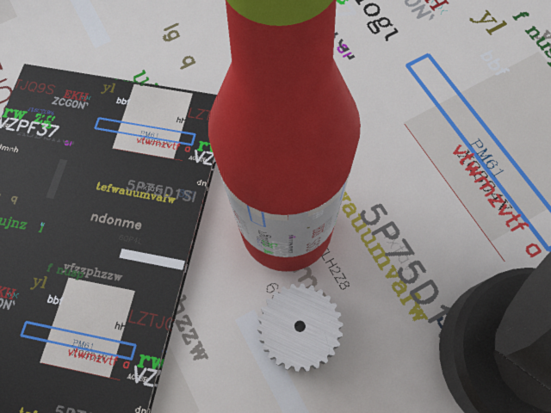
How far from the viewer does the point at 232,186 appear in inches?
7.89

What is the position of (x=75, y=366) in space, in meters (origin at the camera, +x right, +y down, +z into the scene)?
(-0.117, 0.094, 0.290)

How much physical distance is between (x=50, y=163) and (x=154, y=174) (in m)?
0.07

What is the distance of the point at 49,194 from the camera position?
327 mm

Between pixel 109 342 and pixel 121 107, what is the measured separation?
159 mm

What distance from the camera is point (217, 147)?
7.34 inches

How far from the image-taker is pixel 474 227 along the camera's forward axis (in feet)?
1.05

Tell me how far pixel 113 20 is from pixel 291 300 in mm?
260

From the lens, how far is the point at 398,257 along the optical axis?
0.32 metres

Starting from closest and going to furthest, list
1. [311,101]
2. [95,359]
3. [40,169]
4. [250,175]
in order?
[311,101]
[250,175]
[95,359]
[40,169]

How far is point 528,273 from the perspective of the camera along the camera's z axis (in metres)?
0.28

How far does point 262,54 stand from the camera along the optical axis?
0.13 metres

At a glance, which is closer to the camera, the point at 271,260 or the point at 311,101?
the point at 311,101

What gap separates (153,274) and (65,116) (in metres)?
0.13

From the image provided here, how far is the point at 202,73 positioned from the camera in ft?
1.20

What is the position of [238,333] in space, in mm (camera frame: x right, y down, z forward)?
(-23, 78, 304)

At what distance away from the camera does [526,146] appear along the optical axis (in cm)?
33.9

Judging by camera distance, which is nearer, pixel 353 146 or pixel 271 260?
pixel 353 146

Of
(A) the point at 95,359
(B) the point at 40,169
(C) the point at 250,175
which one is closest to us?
(C) the point at 250,175

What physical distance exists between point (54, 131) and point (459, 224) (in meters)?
0.28

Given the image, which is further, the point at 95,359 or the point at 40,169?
the point at 40,169

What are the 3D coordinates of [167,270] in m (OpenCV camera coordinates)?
(-0.067, 0.040, 0.307)

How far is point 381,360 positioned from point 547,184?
0.16 metres
